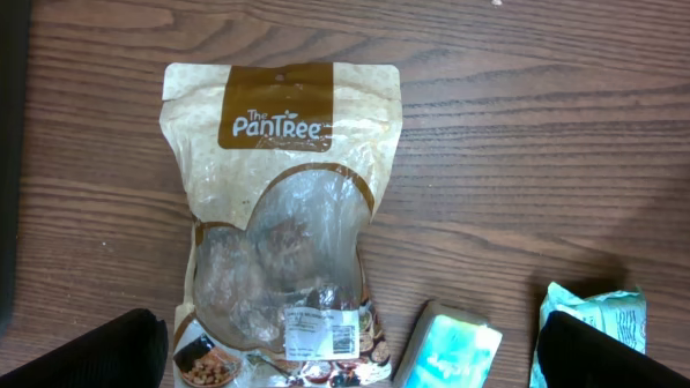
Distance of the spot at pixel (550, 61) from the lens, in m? About 0.259 m
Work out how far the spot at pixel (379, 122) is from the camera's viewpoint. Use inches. About 9.3 in
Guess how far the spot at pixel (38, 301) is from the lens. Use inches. About 10.6 in
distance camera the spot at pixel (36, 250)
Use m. About 0.264 m
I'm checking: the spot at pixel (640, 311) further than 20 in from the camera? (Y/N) N
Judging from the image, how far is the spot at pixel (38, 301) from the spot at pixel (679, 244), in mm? About 472 mm
